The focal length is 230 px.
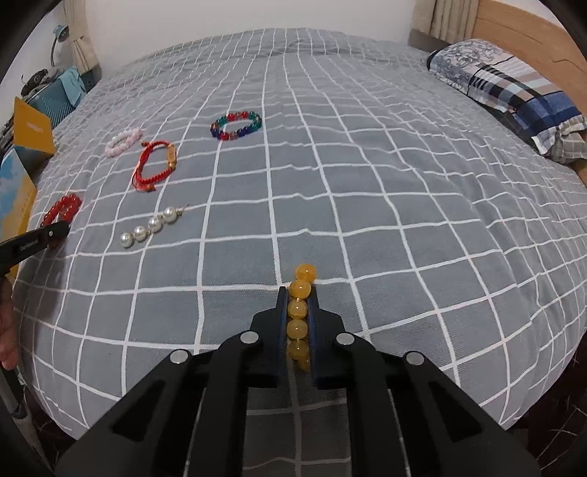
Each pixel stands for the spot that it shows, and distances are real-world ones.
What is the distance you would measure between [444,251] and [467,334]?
0.218 ft

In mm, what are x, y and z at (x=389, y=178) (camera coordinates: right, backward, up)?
(83, -194, 56)

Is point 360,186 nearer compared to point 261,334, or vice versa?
point 261,334

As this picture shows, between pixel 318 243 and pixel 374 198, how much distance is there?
6.7 centimetres

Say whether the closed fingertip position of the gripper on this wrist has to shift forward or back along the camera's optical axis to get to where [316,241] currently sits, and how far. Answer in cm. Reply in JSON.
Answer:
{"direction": "forward", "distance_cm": 2.2}

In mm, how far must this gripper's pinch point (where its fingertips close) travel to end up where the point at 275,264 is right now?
28

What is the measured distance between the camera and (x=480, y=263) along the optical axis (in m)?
0.137

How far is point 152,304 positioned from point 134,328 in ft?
0.068

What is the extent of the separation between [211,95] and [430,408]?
17.92 inches

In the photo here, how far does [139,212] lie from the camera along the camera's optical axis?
162 millimetres

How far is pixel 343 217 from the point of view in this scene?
165 mm

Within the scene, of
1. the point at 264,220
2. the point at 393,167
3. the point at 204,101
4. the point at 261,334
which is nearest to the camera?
the point at 261,334

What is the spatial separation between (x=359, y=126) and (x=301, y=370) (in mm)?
260

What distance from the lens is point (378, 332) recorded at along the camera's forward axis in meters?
0.117

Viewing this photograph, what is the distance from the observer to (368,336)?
115 millimetres

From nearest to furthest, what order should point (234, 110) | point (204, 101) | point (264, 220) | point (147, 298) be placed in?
point (147, 298)
point (264, 220)
point (234, 110)
point (204, 101)

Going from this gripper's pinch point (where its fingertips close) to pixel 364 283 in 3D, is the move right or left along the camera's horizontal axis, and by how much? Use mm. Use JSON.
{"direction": "right", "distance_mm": 39}

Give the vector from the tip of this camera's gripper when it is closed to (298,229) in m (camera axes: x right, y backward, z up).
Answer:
(-0.002, -0.028, 0.043)

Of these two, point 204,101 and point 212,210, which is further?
point 204,101

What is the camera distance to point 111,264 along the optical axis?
13.2 cm

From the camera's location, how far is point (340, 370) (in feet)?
0.203

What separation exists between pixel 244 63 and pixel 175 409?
76.8cm

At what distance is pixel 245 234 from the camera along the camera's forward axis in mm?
152

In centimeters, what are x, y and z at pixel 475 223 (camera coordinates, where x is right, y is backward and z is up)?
(16.2, -16.3, 1.5)

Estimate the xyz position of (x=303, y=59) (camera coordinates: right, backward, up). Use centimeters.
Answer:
(1.2, -54.8, 56.7)

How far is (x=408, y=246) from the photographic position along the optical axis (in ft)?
0.497

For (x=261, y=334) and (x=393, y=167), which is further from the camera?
(x=393, y=167)
